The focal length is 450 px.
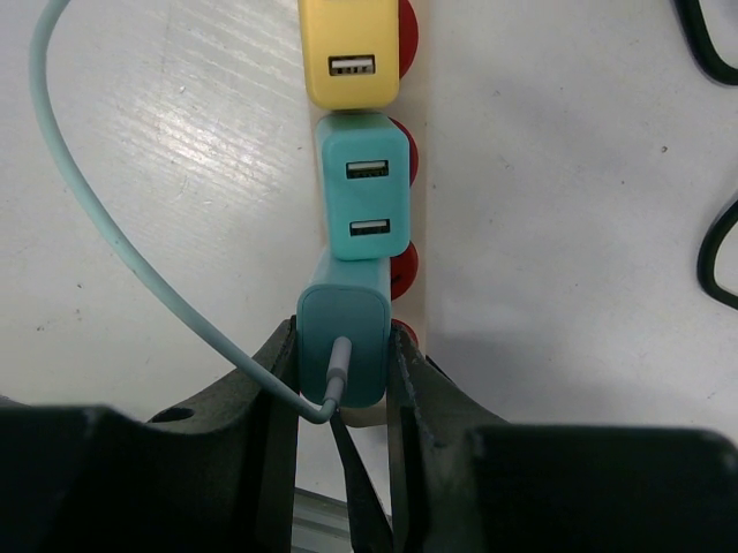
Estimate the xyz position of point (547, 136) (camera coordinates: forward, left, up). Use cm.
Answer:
(20.8, -8.3, 6.6)

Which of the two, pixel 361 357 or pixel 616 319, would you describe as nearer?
pixel 361 357

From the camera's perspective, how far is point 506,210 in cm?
22.3

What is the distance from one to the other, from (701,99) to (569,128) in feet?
0.20

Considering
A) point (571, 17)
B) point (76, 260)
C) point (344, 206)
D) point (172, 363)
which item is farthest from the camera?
point (172, 363)

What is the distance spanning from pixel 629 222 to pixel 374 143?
17.1cm

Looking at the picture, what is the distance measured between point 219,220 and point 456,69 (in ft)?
0.42

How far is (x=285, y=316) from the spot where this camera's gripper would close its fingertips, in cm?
9.9

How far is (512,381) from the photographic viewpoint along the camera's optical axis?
0.27 m

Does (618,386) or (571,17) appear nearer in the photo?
(571,17)

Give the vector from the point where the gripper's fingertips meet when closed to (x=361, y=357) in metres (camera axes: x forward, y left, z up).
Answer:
(-0.014, -0.004, -0.006)

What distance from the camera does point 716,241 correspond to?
0.757 feet

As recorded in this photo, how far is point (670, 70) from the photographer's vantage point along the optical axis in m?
0.20

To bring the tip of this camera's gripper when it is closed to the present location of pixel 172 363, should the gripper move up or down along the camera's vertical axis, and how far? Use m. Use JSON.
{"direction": "down", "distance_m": 0.029}

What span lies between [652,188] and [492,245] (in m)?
0.08

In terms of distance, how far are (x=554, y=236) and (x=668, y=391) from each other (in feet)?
0.46

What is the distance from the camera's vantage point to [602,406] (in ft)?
0.93

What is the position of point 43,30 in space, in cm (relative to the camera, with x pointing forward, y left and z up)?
(17.7, 12.9, 9.9)

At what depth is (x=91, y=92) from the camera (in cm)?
18.9

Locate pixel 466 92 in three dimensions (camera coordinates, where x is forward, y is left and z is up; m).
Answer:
(0.198, -0.044, 0.082)

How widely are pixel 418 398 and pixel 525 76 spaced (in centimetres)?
16.7

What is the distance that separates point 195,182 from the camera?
20.8 cm

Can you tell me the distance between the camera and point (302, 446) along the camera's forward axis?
0.928 feet

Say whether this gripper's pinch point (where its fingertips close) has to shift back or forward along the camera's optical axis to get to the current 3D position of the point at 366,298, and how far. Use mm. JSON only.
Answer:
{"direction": "back", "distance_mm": 21}

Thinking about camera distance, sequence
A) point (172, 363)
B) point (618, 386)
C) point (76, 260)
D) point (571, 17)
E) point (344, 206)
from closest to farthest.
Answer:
point (344, 206), point (571, 17), point (76, 260), point (172, 363), point (618, 386)

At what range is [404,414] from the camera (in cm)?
8.1

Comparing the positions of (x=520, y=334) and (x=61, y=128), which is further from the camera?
(x=520, y=334)
